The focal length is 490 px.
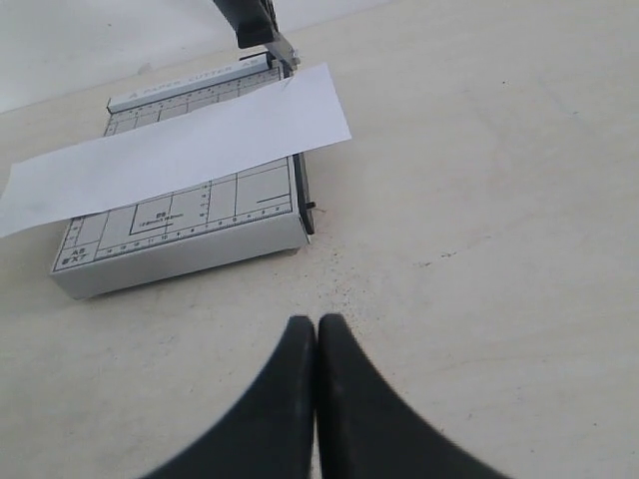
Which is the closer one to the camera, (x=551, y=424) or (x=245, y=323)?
(x=551, y=424)

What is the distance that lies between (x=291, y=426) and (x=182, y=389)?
0.814 feet

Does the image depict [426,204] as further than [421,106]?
No

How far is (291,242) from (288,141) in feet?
0.282

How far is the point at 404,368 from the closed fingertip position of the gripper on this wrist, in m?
0.165

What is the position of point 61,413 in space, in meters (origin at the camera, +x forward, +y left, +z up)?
(0.305, 0.158, -0.120)

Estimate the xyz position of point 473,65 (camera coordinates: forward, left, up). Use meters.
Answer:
(0.455, -0.143, 0.141)

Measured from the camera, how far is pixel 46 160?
43.8cm

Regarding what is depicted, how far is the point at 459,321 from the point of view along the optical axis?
281mm

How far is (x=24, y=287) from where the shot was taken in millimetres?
395

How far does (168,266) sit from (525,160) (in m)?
0.265

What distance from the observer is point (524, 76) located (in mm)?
425

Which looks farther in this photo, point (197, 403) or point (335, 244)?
point (335, 244)

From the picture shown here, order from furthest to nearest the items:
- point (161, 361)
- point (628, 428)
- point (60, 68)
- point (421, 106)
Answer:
point (60, 68) → point (421, 106) → point (161, 361) → point (628, 428)

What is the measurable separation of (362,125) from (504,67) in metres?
0.137

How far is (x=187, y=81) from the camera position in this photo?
477mm

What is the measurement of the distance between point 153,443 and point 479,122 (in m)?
0.324

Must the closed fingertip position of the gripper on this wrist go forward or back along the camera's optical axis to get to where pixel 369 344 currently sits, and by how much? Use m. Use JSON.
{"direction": "forward", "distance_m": 0.165}

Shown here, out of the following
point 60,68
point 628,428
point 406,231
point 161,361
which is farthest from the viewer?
point 60,68

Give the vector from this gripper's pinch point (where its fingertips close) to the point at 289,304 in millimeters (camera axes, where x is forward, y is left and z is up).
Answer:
(199, 19, -24)

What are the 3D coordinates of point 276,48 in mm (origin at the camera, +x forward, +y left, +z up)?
(405, 35, 139)

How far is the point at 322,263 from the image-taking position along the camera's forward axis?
0.336 metres

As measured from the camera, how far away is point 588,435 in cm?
22.7

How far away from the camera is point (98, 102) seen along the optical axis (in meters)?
0.598

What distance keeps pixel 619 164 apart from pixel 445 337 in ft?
0.575

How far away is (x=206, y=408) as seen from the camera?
0.929 feet

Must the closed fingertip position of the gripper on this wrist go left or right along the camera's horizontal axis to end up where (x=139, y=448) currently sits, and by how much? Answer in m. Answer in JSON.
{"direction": "left", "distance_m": 0.099}
